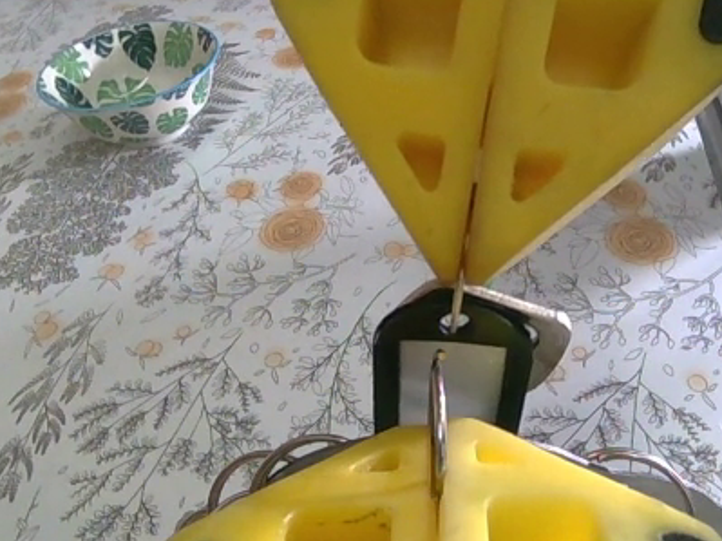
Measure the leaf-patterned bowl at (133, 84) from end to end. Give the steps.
Real span ≈ 11.8 cm
Edges: (37, 82), (210, 82)
Span in the image = 210 - 37 = 173 px
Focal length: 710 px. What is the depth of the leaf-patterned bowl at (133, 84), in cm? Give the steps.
Distance = focal length * real span / span in the image = 710 * 11.8 / 173 = 48.4 cm
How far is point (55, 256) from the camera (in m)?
0.419
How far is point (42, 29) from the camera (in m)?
0.664
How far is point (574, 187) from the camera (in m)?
0.075
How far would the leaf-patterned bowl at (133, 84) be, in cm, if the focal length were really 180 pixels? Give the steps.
Distance = focal length * real span / span in the image = 180 * 11.8 / 173 = 12.3 cm
